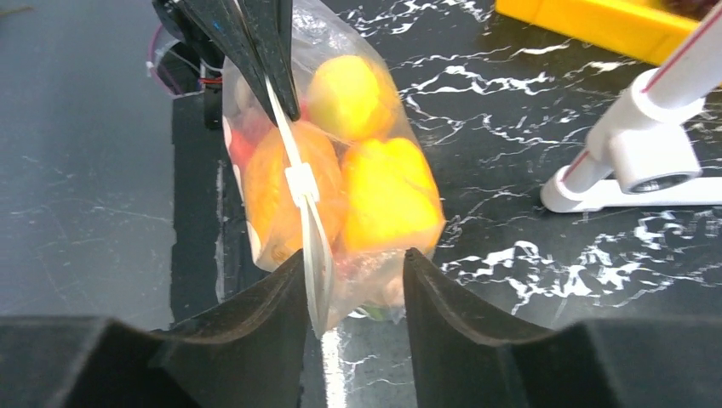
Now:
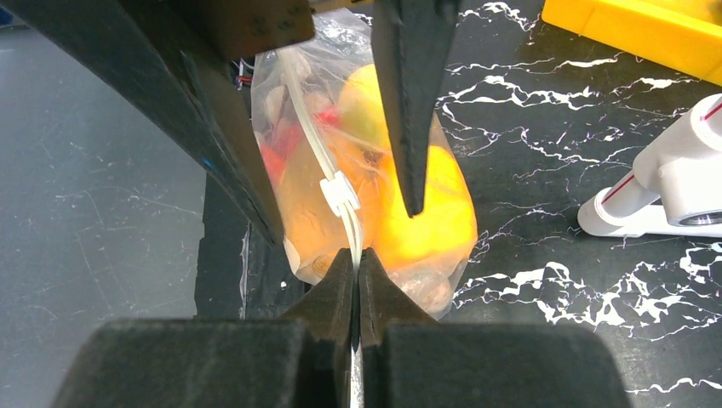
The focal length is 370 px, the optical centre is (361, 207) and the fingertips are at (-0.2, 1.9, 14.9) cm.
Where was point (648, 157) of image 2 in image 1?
[599, 132]
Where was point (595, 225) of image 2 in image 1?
[557, 202]
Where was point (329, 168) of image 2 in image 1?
[295, 152]
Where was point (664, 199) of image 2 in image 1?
[616, 169]
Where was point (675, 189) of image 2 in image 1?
[624, 158]
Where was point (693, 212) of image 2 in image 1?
[642, 179]
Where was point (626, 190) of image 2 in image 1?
[582, 166]
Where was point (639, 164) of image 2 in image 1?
[592, 139]
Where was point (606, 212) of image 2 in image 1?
[567, 188]
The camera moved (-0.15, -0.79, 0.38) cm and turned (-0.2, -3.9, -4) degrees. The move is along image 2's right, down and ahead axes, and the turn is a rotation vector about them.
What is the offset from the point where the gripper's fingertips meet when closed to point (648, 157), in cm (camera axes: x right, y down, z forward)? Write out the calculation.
Match in image 1: (599, 132)
Lens distortion: small
With the camera's turn undone = (599, 132) rotated by (0.2, 3.9, 4) degrees = (642, 145)
Disparity in y = 145 - 157 = -12 px
Pixels from centre = 145 - 207 = -62 px
Depth = (focal length * move down - pixels from centre * move ahead) / disparity = (370 * (-0.79) - (-62) * 0.38) / (-12) = (-292.3 - (-23.56)) / (-12) = -268.74 / (-12) = 22.4 cm
Right of the camera: about 17.6 cm
Down from the camera: about -3.1 cm
From the fingertips = (right, down, depth) - fingertips = (17.6, -3.1, 22.4) - (-0.2, 1.9, 14.9) = (17.8, -5.0, 7.5) cm
Between the fingers? no
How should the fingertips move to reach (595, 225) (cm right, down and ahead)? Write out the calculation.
Match in image 1: (557, 202)
Lens distortion: small
With the camera's turn undone = (557, 202) rotated by (0.2, 3.9, 4) degrees = (590, 216)
Disparity in y = 216 - 225 = -9 px, too small to triangulate
Depth: about 31.3 cm
Right of the camera: about 20.0 cm
Down from the camera: about 1.5 cm
From the fingertips = (right, down, depth) - fingertips = (20.0, 1.5, 31.3) - (-0.2, 1.9, 14.9) = (20.2, -0.4, 16.4) cm
Between the fingers? no
